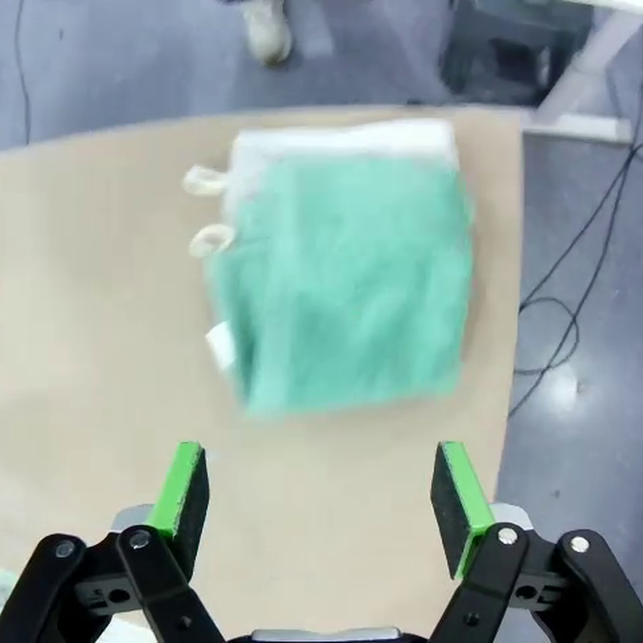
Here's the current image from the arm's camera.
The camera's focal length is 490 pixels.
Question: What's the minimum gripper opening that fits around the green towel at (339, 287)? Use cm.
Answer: 18.3 centimeters

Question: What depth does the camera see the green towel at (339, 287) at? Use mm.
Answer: 322 millimeters

